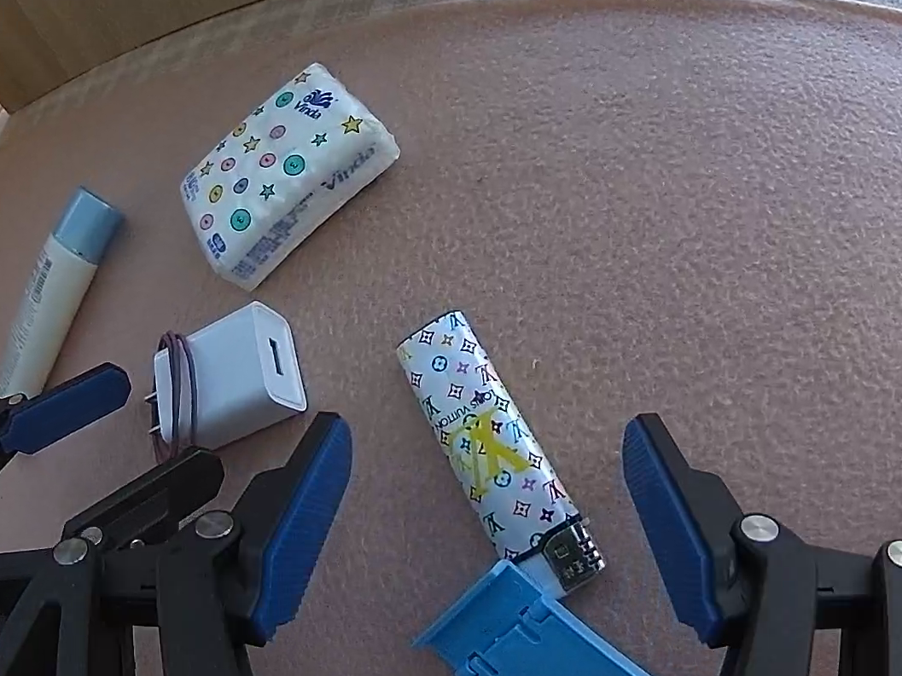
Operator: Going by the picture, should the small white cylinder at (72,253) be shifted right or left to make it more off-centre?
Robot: left
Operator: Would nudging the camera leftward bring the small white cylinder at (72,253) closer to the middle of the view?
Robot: yes
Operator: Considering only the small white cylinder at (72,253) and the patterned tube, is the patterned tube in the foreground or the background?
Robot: the foreground
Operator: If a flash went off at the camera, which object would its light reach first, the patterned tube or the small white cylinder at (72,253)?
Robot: the patterned tube
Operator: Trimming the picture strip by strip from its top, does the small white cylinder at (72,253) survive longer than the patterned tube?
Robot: no
